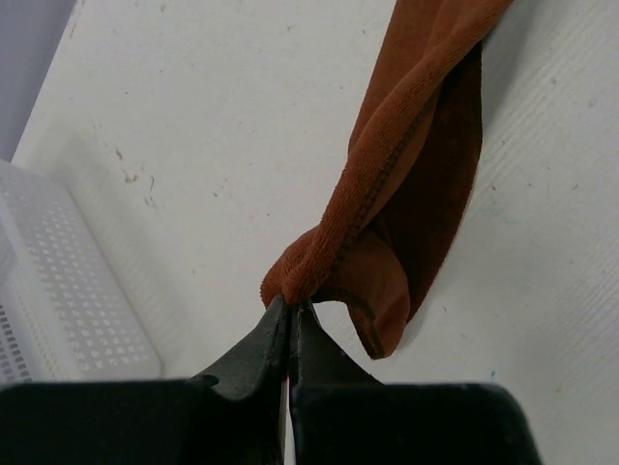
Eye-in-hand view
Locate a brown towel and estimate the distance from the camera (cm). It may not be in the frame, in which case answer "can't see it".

column 411, row 165, 23.7 centimetres

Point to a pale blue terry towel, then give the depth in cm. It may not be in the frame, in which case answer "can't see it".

can't see it

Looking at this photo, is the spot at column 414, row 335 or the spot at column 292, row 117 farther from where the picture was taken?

the spot at column 292, row 117

